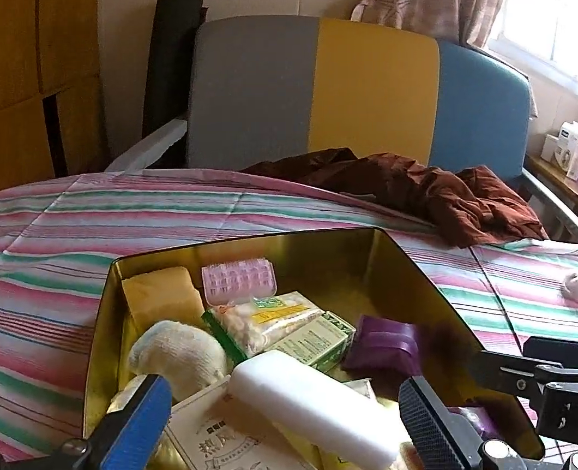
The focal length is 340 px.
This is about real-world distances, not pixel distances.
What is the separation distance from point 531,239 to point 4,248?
84.1 centimetres

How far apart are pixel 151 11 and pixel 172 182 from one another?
97.9 cm

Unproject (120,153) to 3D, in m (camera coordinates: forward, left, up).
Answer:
(1.304, 0.725, 0.377)

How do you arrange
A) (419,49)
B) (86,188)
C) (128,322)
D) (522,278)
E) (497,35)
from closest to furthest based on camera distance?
(128,322) < (522,278) < (86,188) < (419,49) < (497,35)

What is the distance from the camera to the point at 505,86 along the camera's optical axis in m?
0.852

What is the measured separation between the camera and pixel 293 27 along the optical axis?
865mm

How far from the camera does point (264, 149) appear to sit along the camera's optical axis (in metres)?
0.975

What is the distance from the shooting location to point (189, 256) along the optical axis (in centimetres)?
29.8

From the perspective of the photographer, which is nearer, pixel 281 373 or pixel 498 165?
pixel 281 373

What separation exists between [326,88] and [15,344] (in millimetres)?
925

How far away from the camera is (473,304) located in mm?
327

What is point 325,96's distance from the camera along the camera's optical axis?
906 mm

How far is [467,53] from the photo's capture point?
2.769 ft

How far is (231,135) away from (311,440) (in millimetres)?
938

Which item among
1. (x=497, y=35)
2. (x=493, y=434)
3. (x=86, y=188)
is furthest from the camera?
(x=497, y=35)

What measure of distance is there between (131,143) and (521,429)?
1.497 meters

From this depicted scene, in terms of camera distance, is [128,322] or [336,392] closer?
[336,392]

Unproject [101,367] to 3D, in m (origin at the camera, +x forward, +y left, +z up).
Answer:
(0.192, 0.131, -0.087)

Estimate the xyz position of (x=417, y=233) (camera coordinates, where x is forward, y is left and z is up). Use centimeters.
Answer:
(44.5, -18.0, 0.6)

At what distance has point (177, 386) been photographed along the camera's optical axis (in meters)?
0.191

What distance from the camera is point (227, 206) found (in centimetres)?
46.5

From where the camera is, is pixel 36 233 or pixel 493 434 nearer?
pixel 493 434

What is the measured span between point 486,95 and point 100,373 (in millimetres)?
1148
